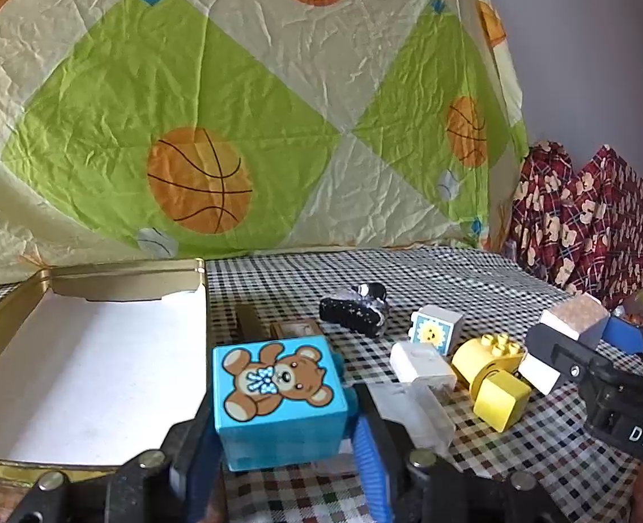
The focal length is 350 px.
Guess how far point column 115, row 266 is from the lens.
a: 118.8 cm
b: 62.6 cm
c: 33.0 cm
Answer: c
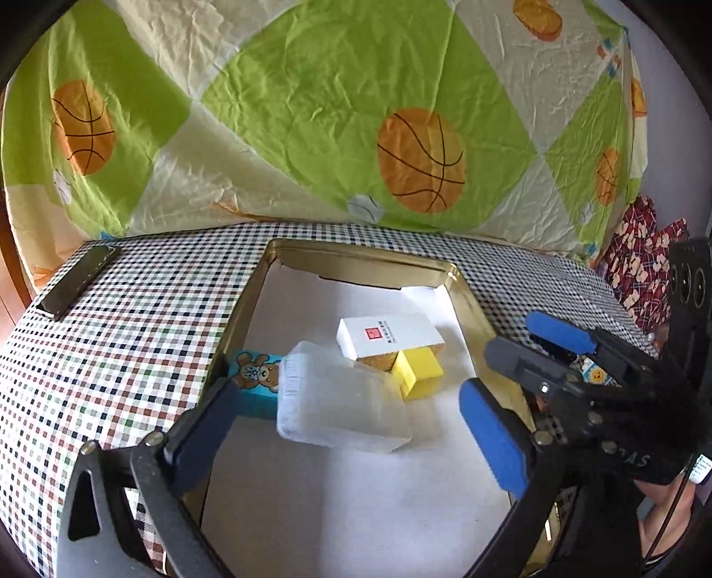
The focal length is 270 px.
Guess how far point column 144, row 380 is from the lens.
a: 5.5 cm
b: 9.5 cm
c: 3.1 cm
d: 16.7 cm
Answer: d
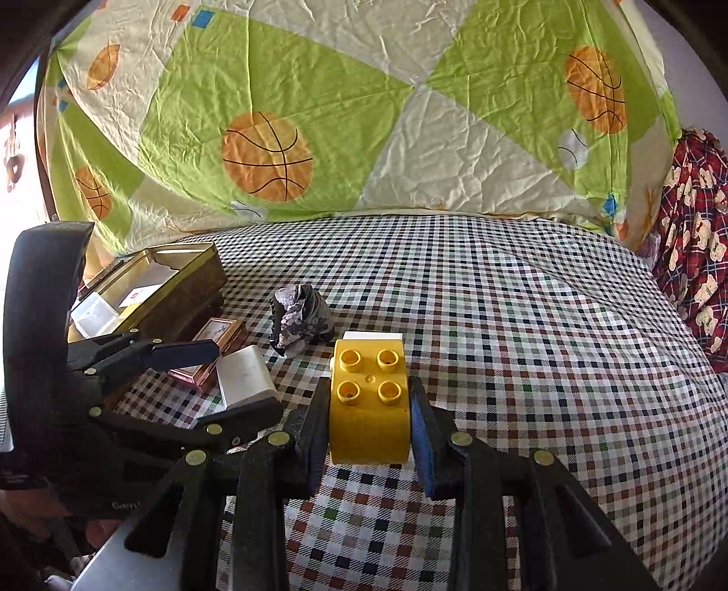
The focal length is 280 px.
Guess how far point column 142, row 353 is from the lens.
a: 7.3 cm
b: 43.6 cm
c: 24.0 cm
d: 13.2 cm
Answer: d
